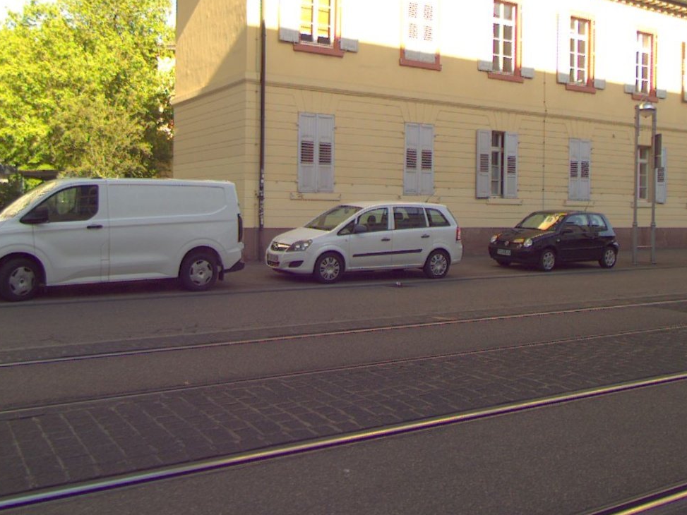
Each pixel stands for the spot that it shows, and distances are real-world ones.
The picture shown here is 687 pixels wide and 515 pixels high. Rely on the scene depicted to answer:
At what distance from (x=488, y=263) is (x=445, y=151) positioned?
4.78m

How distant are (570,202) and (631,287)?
37.3 ft

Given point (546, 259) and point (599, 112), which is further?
point (599, 112)

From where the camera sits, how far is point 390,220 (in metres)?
14.9

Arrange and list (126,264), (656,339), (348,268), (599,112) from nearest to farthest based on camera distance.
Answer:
(656,339) < (126,264) < (348,268) < (599,112)

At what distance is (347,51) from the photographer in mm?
18719

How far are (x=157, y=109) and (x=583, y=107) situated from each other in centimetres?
1754

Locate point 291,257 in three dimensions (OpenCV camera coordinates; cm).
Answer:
(-104, 0, 1392)

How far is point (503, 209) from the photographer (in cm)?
2247

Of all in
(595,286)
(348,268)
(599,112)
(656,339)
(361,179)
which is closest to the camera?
(656,339)

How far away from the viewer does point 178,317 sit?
899 cm

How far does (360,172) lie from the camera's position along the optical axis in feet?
63.2

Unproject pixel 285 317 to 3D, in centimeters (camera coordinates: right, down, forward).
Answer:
(-73, 71, 870)

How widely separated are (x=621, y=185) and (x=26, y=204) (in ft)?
69.8

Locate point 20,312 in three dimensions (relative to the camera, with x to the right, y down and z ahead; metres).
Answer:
(-4.29, 0.70, 9.06)

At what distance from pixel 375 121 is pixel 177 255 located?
29.0 feet

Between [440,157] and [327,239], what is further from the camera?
[440,157]

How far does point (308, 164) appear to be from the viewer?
60.0ft

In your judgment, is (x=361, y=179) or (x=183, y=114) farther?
(x=183, y=114)

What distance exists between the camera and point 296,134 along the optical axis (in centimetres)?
1805

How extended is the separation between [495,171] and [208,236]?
41.1 feet

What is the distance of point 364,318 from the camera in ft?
28.1

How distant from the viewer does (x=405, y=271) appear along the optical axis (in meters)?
15.5
